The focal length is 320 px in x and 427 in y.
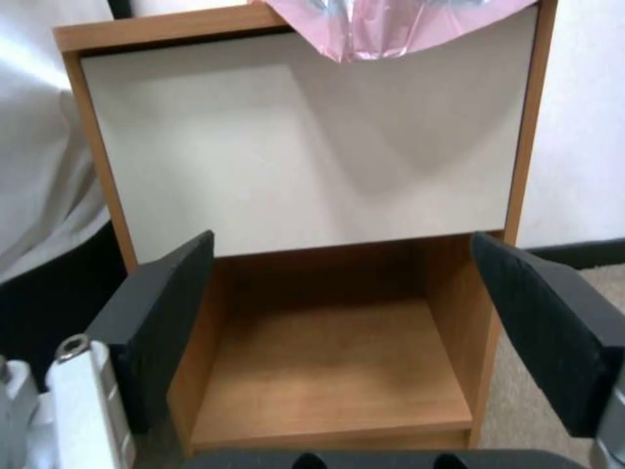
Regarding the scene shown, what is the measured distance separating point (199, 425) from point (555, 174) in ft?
2.429

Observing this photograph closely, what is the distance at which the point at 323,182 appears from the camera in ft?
0.948

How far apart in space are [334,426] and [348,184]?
0.878 ft

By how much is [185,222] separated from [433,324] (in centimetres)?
41.6

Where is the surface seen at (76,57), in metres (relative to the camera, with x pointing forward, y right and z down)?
(0.249, -0.187, -0.103)

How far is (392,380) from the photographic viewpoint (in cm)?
46.8

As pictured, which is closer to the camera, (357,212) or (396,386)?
(357,212)

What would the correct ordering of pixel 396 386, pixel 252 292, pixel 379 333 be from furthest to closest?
pixel 252 292 > pixel 379 333 > pixel 396 386

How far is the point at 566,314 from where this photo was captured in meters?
0.078

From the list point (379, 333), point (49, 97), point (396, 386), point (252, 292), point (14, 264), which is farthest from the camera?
point (252, 292)

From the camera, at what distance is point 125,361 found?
74mm

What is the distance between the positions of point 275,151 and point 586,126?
0.657m

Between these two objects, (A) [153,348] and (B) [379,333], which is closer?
(A) [153,348]

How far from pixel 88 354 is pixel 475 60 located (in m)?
0.282

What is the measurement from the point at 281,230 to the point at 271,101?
8.9 cm

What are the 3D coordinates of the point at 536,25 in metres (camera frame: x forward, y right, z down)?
(0.245, 0.171, -0.120)

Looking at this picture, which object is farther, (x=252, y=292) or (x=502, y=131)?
(x=252, y=292)

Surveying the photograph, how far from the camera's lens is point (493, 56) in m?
0.252

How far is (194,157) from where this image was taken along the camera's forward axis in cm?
28.0

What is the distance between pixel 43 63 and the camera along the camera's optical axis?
0.306 meters

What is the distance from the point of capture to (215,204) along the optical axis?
29.6 centimetres

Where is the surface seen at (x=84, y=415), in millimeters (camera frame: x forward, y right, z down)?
(61, -44, 26)

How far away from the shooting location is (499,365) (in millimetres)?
563
